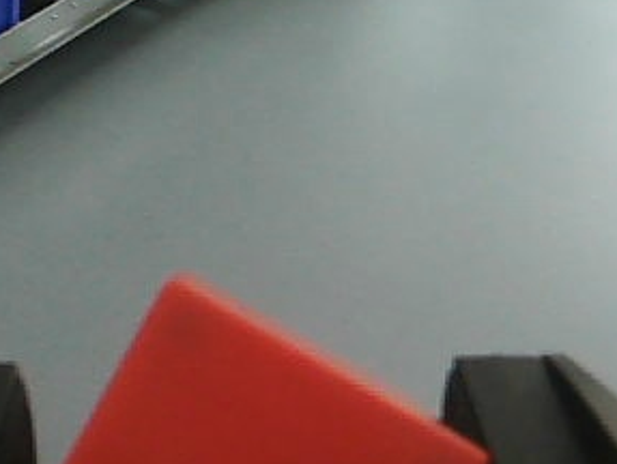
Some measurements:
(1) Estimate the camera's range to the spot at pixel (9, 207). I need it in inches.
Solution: 69in
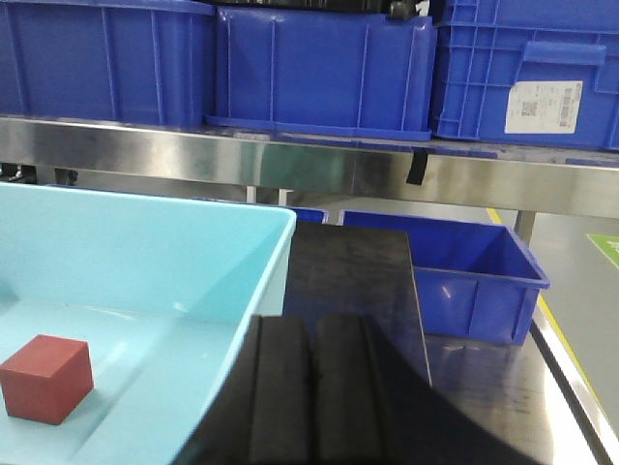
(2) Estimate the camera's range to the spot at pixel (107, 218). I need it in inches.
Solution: 15in
